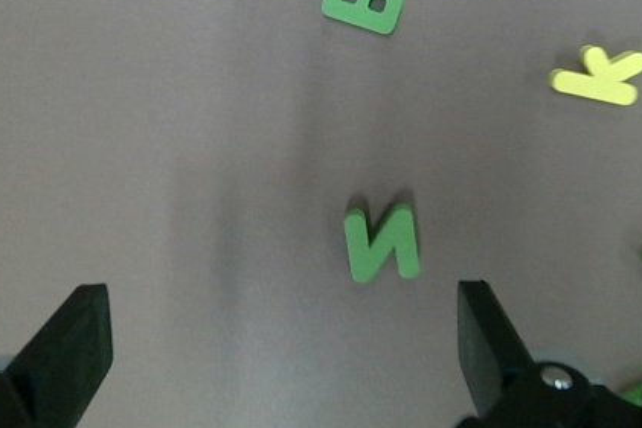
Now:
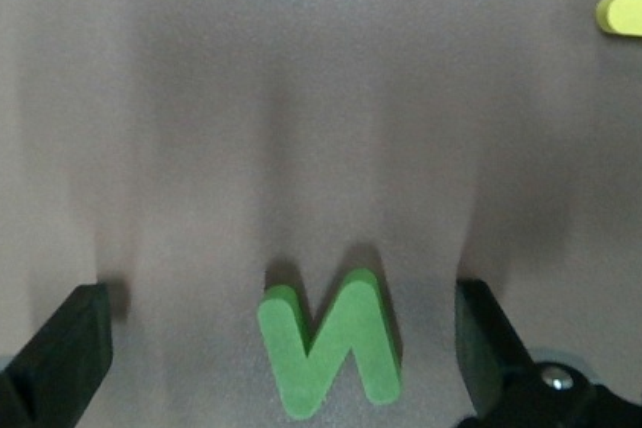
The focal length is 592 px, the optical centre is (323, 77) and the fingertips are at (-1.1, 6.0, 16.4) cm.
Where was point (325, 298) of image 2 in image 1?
[381, 218]
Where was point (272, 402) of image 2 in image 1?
[345, 272]
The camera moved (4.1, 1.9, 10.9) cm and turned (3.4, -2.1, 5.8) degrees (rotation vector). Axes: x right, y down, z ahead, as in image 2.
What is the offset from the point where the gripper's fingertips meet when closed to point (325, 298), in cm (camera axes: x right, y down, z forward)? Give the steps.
In image 1: (381, 218)
Lens distortion: small
Corrected for the turn = (381, 218) rotated by (-3.4, 2.1, -5.8) degrees = (420, 249)
Disparity in x = 420 - 325 = 95 px
Pixels from centre = 420 - 323 = 97 px
Depth = (focal length × move right - pixels from centre × move ahead) / disparity = (592 × 4.1 - 97 × 10.9) / 95 = (2427.2 - 1057.3) / 95 = 1369.9 / 95 = 14.4 cm
Right of the camera = (x - centre x) × depth / focal length = (325 - 323) × 14.4 / 592 = 0.0 cm
Down from the camera = (y - centre y) × depth / focal length = (298 - 77) × 14.4 / 592 = 5.4 cm
Offset = (right, down, depth) - fingertips = (0.0, 5.4, 14.4) - (-1.1, 6.0, 16.4) = (1.1, -0.6, -2.0) cm
Between the fingers? yes
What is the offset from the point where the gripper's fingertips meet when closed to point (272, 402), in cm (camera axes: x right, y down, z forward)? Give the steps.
In image 1: (345, 272)
Lens distortion: small
Corrected for the turn = (345, 272) rotated by (-3.4, 2.1, -5.8) degrees = (389, 308)
Disparity in x = 389 - 272 = 117 px
Pixels from centre = 389 - 323 = 66 px
Depth = (focal length × move right - pixels from centre × move ahead) / disparity = (592 × 4.1 - 66 × 10.9) / 117 = (2427.2 - 719.4) / 117 = 1707.8 / 117 = 14.6 cm
Right of the camera = (x - centre x) × depth / focal length = (272 - 323) × 14.6 / 592 = -1.3 cm
Down from the camera = (y - centre y) × depth / focal length = (402 - 77) × 14.6 / 592 = 8.0 cm
Offset = (right, down, depth) - fingertips = (-1.3, 8.0, 14.6) - (-1.1, 6.0, 16.4) = (-0.2, 2.0, -1.8) cm
Between the fingers? no
